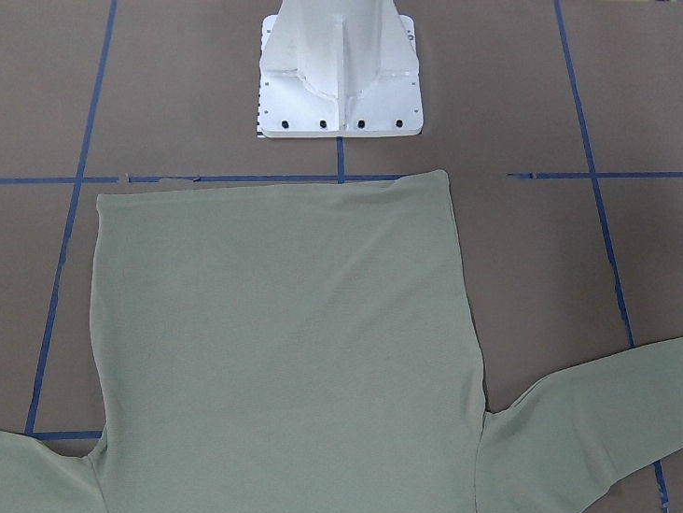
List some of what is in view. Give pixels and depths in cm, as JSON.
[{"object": "olive green long-sleeve shirt", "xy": [299, 446], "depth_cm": 81.4}]
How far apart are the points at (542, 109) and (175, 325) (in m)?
0.685
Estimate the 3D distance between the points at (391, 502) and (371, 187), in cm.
47.2
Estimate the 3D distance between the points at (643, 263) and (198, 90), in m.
0.762
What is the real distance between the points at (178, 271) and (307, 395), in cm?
26.4
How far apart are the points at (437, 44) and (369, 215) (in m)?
0.383
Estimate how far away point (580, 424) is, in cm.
84.0
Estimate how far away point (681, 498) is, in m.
0.813
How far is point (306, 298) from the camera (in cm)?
90.4
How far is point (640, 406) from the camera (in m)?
0.860
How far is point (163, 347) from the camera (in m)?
0.864
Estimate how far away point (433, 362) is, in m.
0.874
